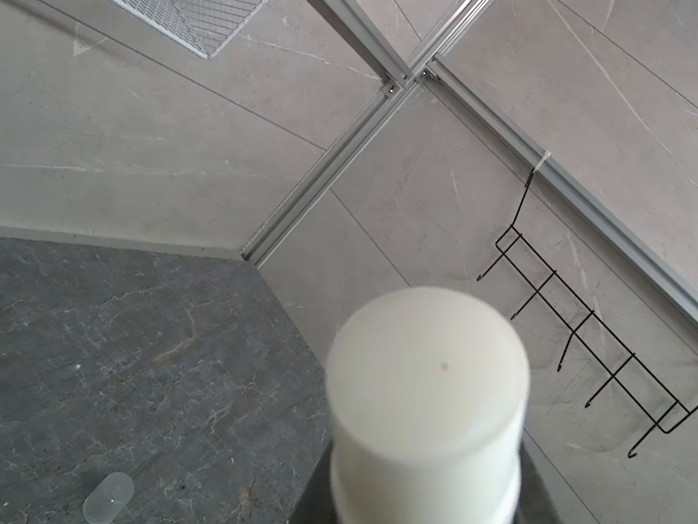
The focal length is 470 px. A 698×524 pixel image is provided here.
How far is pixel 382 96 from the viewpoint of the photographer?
81.9cm

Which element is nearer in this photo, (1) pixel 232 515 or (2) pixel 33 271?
(1) pixel 232 515

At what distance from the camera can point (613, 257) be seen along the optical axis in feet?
2.136

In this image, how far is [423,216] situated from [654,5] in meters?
0.491

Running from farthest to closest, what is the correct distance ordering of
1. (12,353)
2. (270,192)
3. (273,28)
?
1. (270,192)
2. (273,28)
3. (12,353)

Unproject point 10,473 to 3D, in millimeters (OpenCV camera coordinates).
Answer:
(-239, 139, 412)

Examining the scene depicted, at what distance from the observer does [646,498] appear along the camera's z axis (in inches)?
24.63

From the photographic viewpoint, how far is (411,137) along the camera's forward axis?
0.820 m

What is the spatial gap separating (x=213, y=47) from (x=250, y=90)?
22.5cm

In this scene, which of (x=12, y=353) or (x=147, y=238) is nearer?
(x=12, y=353)

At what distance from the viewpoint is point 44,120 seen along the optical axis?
52.0 cm

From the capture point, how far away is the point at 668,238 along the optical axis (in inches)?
24.29

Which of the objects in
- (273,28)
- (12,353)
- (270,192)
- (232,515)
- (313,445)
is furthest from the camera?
(270,192)

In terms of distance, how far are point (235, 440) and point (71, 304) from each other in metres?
0.218

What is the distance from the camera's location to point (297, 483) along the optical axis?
0.597 metres

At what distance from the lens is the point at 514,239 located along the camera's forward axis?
725mm

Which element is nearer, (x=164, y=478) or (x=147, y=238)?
(x=164, y=478)

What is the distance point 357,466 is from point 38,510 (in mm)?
436

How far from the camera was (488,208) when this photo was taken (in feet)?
2.455

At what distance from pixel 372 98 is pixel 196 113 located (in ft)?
1.054

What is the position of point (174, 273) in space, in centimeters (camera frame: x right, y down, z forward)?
(-23.4, 0.8, 71.1)

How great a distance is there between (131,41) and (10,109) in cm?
12.3

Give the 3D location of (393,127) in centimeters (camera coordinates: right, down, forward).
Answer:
(8.5, -23.3, 83.7)
